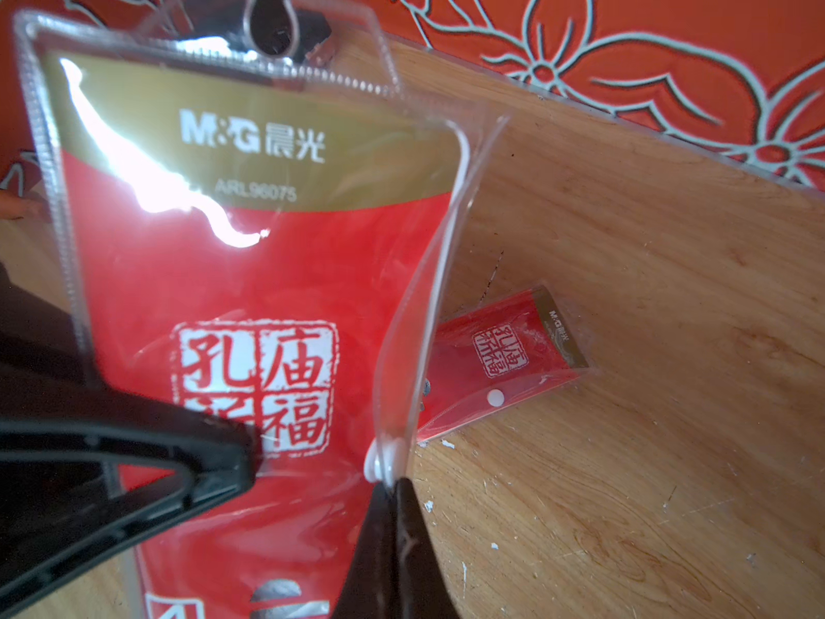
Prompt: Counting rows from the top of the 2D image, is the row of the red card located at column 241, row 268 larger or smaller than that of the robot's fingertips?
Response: smaller

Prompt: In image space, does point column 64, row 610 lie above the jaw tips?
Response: no

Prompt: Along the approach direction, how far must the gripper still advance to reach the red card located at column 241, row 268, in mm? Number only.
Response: 9

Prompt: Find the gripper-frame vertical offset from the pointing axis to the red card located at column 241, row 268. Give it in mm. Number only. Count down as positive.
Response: -59

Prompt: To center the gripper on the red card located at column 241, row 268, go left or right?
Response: left

